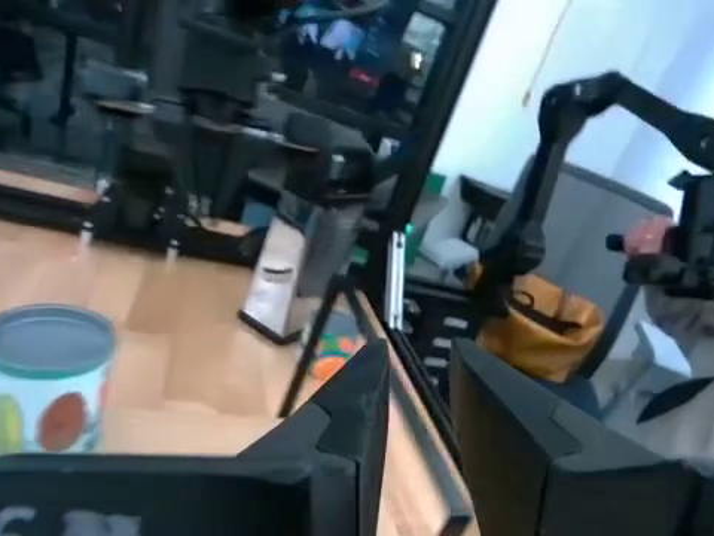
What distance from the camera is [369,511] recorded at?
69 mm

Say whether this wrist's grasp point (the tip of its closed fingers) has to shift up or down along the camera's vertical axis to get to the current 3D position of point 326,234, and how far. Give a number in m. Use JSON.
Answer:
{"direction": "up", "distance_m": 0.059}

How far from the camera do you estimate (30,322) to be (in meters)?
0.274

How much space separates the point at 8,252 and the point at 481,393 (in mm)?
633

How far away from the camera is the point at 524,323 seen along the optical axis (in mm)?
1403

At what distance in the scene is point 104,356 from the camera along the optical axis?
0.875 ft

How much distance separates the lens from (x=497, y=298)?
910 mm

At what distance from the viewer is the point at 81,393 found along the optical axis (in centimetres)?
26.0

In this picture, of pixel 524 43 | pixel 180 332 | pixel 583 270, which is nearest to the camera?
pixel 180 332

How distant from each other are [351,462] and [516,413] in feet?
0.091

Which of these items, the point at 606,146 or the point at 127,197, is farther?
the point at 606,146

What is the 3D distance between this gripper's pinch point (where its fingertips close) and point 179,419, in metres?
0.299

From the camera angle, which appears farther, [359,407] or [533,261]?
[533,261]

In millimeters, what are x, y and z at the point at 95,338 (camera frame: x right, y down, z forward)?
(-150, 41, 280)

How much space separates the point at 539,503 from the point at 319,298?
1.841 feet

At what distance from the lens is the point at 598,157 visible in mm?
1608

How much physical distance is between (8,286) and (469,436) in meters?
0.559

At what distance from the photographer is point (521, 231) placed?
866mm

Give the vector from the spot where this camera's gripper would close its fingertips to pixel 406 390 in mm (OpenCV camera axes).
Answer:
(47, 129, 472)

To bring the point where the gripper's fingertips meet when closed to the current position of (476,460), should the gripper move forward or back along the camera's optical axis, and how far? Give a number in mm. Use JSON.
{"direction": "back", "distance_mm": 26}

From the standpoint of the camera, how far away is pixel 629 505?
0.042 metres

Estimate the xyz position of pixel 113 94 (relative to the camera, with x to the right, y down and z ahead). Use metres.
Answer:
(-0.174, -0.124, 0.350)

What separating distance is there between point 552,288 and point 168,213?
120.1cm

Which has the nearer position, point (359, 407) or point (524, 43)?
point (359, 407)

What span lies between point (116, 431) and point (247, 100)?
249mm

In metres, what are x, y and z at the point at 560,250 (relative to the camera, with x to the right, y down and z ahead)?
(0.661, -0.055, 1.544)

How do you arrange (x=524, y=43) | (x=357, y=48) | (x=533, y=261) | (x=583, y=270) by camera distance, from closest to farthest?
(x=357, y=48)
(x=533, y=261)
(x=524, y=43)
(x=583, y=270)
